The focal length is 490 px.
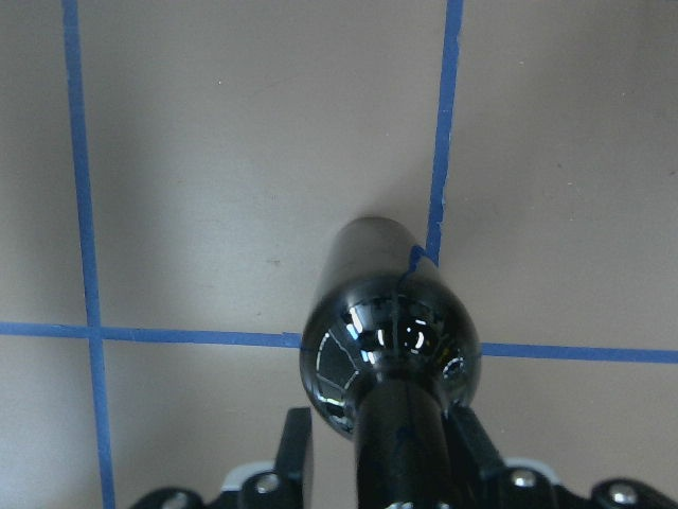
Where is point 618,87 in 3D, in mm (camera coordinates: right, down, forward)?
(172, -103, 308)

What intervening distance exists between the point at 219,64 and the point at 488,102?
173mm

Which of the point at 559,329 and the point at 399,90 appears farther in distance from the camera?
the point at 559,329

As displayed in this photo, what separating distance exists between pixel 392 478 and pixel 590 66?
0.291 m

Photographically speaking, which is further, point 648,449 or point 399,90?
point 648,449

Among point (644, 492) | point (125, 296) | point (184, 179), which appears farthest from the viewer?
point (125, 296)

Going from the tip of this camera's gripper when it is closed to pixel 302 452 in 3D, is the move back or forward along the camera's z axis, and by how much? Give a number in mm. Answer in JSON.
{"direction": "back", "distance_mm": 31}

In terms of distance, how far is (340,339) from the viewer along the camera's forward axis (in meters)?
0.180

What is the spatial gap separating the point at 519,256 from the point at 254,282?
185 mm

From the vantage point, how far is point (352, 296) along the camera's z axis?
0.621ft

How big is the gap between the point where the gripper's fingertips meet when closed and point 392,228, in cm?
16.6

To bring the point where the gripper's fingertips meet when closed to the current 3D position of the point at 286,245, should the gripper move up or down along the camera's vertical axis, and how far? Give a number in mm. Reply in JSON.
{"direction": "up", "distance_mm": 64}

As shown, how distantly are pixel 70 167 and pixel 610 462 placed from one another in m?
0.447

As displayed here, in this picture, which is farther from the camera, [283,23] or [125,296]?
[125,296]

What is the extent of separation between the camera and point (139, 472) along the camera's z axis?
38.6 centimetres

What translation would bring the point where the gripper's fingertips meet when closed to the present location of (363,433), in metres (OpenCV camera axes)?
(-0.005, -0.007, -0.018)

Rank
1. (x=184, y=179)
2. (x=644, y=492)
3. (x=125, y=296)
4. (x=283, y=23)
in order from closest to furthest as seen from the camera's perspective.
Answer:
(x=644, y=492) < (x=283, y=23) < (x=184, y=179) < (x=125, y=296)

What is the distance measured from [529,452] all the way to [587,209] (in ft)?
0.613

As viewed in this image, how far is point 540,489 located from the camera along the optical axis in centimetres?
10.8

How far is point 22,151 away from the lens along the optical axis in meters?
0.329

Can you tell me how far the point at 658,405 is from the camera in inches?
14.11

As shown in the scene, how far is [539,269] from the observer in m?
0.337

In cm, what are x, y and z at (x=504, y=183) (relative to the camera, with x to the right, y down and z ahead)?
(10.5, -4.5, 32.4)

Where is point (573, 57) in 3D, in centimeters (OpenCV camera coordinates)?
(14.2, -12.1, 30.4)

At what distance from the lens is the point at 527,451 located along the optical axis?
1.215 feet

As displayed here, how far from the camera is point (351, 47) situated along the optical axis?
307 mm

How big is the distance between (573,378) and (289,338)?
208 mm
